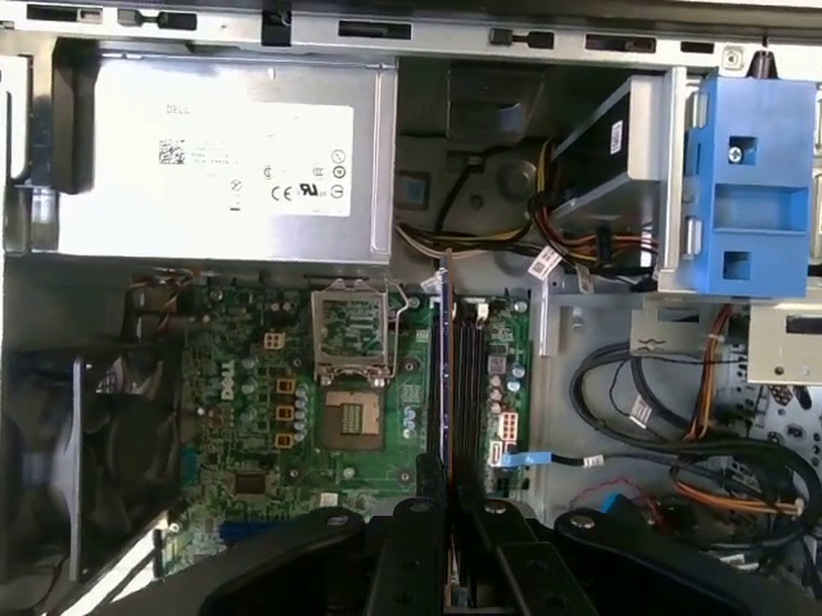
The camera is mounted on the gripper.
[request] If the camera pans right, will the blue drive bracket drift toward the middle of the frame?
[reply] Yes
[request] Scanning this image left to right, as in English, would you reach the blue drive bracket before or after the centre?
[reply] After
